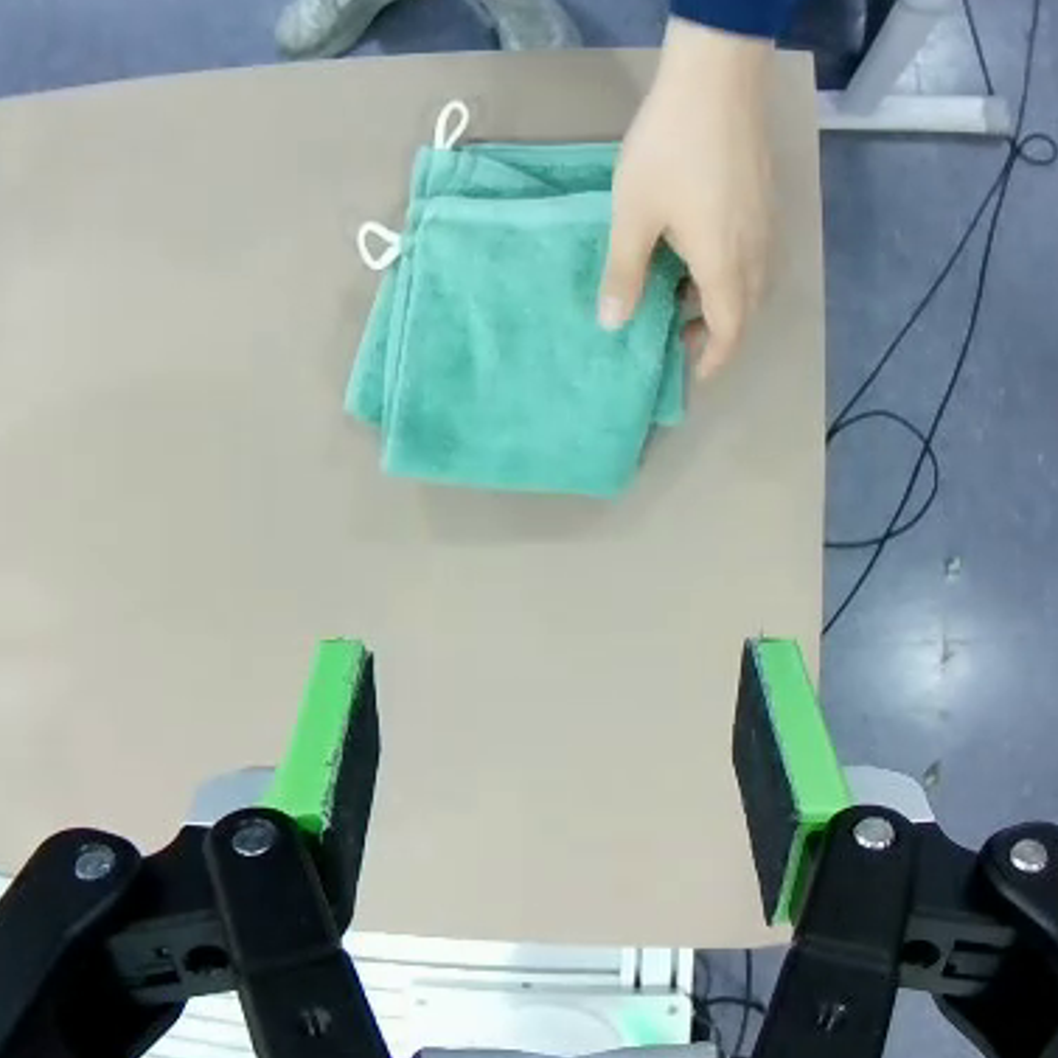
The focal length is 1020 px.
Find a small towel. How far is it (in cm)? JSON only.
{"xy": [495, 383], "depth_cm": 59.1}
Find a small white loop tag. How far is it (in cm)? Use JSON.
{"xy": [369, 234], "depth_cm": 64.7}
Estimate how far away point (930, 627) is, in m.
1.47
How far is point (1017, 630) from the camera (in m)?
1.46
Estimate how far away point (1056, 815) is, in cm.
144.5
